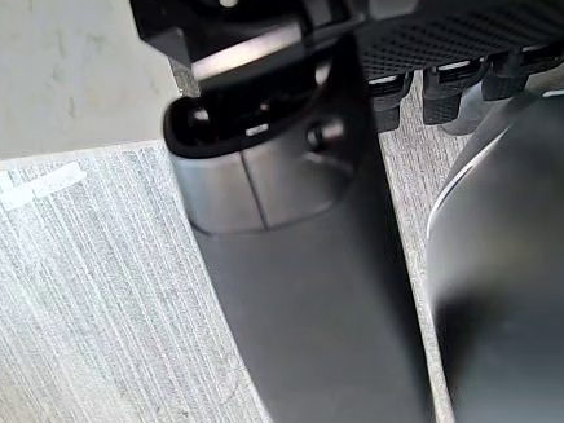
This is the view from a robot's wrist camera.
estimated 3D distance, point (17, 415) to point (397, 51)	1.14 m
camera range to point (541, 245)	0.08 m
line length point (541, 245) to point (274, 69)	0.06 m
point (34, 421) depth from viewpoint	0.86 m
